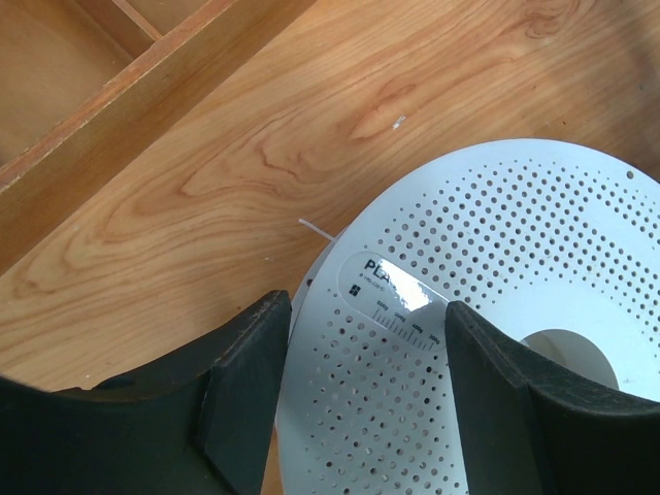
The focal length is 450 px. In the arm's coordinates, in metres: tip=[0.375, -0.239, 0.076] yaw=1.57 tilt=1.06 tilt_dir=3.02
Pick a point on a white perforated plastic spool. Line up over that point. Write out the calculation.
White perforated plastic spool: at (527, 226)
Where the gripper would land: (367, 307)
Gap right in the picture ≈ 0.059 m
Gap up in the picture ≈ 0.031 m
Picture right, in the arm's axes = (cos(yaw), sin(yaw)) = (cos(1.57), sin(1.57)) = (0.001, 1.000)
Picture up, in the arm's axes = (-sin(yaw), cos(yaw)) = (-1.000, 0.001)
Move = gap right × picture right + gap up × picture up = 0.059 × (0.001, 1.000) + 0.031 × (-1.000, 0.001) = (-0.031, 0.059) m
Target = tip + move = (0.375, -0.239) + (-0.031, 0.059) = (0.344, -0.180) m
Length of the move = √((-0.031)² + 0.059²) = 0.067 m
Lined up before moving (within 0.02 m)? 0.067 ≥ 0.02, so no
